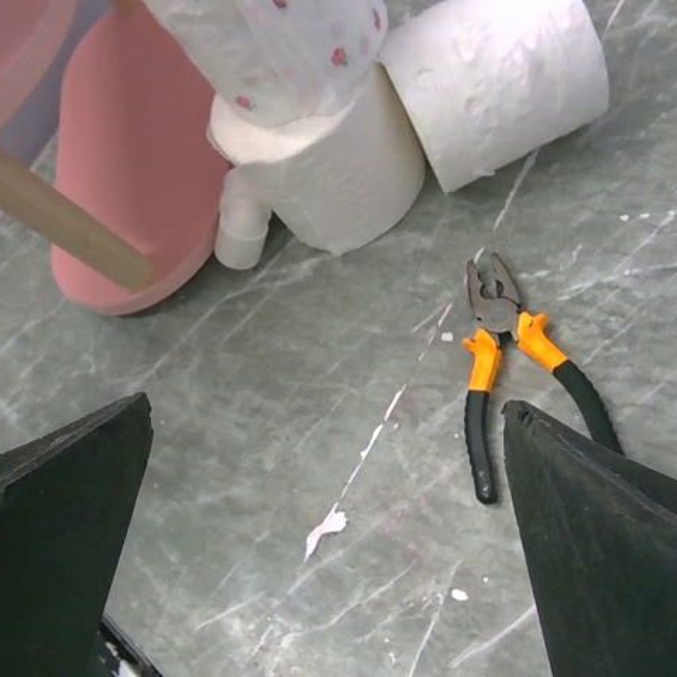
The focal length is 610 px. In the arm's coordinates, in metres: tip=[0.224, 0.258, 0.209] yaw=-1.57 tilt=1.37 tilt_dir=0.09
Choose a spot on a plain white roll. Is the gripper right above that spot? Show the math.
Plain white roll: pixel (494, 62)
Going straight down, the gripper lands at: (503, 536)
Offset right in the image ≈ 0.042 m
Offset up in the image ≈ 0.228 m
Image right, in the arm's axes = (cos(yaw), sin(yaw)) = (cos(-1.57), sin(-1.57)) = (0.001, -1.000)
Image up, in the arm's axes = (-sin(yaw), cos(yaw)) = (1.000, 0.001)
Move = offset right * image right + offset up * image up = 0.042 * (0.001, -1.000) + 0.228 * (1.000, 0.001) = (0.228, -0.042) m
New position = tip + move = (0.224, 0.258) + (0.228, -0.042) = (0.452, 0.216) m
Length of the move = sqrt(0.228^2 + (-0.042)^2) = 0.232 m
Lined up (within 0.02 m)? 0.232 >= 0.02, so no
